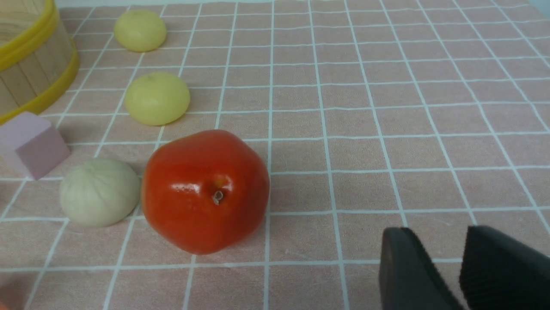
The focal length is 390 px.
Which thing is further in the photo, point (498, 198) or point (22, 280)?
point (498, 198)

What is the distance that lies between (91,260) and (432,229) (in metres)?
0.236

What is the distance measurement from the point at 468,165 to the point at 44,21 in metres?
0.404

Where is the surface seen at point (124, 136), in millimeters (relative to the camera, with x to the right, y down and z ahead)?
(-143, -23, 353)

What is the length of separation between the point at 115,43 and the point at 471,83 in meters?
0.403

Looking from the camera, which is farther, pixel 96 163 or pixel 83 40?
pixel 83 40

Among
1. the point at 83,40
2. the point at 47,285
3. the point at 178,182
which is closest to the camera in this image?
the point at 178,182

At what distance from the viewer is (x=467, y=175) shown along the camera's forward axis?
0.314 m

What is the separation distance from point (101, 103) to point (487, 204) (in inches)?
14.07

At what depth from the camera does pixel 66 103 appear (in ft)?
1.277

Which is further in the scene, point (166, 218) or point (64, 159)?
point (64, 159)

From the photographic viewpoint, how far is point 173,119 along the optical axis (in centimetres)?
35.6

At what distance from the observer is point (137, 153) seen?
13.27 inches

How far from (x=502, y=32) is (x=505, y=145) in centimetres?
20.8

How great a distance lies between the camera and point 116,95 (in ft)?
1.300

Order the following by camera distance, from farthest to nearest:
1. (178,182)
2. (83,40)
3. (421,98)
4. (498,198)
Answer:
(83,40)
(421,98)
(498,198)
(178,182)

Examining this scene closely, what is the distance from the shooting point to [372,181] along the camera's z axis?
1.018 feet

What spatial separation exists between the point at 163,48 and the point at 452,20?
0.358 m

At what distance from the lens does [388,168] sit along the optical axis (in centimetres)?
32.0

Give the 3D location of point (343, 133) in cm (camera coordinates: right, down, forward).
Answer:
(5.4, -2.6, 35.1)

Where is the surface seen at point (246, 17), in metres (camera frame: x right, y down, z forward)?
(-0.048, -0.190, 0.511)

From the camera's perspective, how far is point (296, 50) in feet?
1.482

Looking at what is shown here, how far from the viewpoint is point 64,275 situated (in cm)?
25.8
